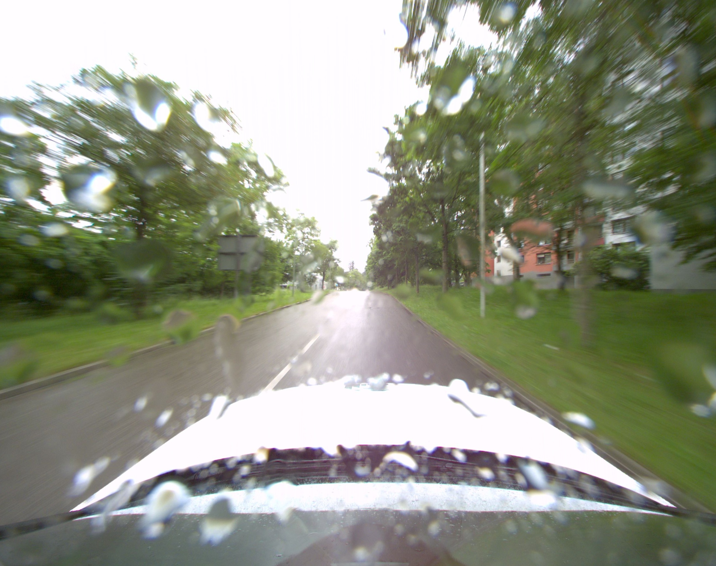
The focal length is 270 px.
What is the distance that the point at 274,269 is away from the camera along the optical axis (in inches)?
889

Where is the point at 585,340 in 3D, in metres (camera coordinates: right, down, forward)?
(4.17, 1.08, 5.01)

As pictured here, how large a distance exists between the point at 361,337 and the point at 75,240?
17.6 metres

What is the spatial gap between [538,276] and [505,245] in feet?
71.5

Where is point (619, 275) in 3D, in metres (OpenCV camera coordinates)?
(20.04, -0.46, 20.94)

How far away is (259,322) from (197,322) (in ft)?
7.12

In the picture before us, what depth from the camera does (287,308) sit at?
53.7 feet

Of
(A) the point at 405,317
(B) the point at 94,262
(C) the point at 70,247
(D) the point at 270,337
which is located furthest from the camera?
(B) the point at 94,262

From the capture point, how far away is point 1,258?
40.8ft

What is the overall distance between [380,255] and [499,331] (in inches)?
1555

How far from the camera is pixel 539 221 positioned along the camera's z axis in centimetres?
1001

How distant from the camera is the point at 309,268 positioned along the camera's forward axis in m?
38.9

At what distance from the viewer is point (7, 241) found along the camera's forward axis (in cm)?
1371

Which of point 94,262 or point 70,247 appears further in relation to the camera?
point 94,262

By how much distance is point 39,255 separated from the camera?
1369 cm

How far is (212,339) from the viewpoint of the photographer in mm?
7207

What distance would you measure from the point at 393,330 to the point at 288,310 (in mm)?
8547

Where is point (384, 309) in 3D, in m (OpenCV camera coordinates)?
(1.17, 1.53, 14.87)

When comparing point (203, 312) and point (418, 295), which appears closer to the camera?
point (203, 312)

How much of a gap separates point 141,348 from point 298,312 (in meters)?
8.16

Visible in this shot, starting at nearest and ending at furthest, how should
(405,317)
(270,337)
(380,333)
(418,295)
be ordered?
(270,337), (380,333), (405,317), (418,295)

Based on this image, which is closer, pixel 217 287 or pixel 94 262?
pixel 94 262

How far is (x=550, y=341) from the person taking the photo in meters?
5.57
